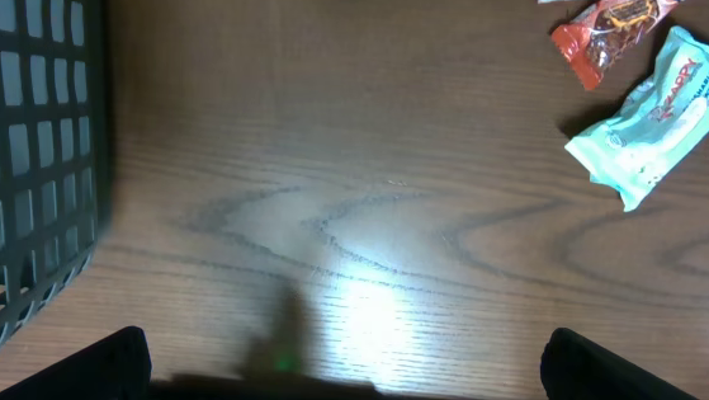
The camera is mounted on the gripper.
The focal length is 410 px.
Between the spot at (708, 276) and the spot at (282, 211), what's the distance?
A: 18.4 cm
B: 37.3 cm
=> B
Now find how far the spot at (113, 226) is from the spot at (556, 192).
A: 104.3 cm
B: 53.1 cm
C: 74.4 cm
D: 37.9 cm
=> D
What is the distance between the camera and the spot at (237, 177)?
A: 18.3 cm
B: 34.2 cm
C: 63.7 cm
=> B
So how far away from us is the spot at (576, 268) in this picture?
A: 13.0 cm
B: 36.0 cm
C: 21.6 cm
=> B
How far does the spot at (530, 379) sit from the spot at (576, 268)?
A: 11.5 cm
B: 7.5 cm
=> A
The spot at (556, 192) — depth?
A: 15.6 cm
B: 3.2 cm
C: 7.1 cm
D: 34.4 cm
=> D
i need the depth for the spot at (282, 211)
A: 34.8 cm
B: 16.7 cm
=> A
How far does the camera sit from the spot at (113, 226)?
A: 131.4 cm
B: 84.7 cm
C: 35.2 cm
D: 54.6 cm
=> C
